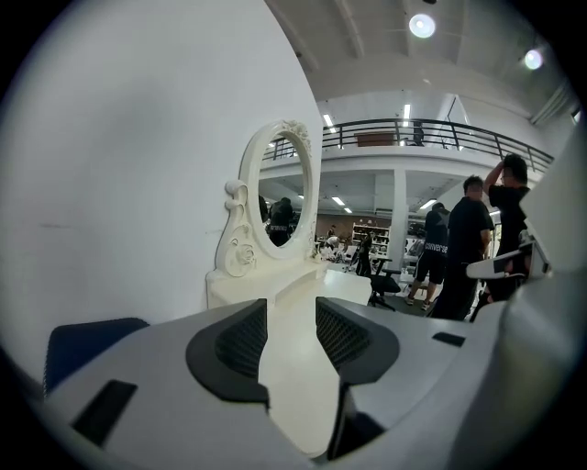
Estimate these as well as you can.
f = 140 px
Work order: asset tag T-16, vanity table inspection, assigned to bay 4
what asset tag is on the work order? T-16
Which of the spot at pixel (185,288) and the tabletop at (298,312) is at the front, depth-wise? spot at pixel (185,288)
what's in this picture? A wide-angle view from a gripper camera shows a white vanity with an oval mirror against a wall, with several people in dark clothes standing in a large room with an upper balcony.
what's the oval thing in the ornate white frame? It's a mirror.
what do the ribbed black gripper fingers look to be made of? Rubber or flexible plastic
In this picture, how far from the camera is the spot at pixel (386,346), in centimetres? Digits only. 4.5
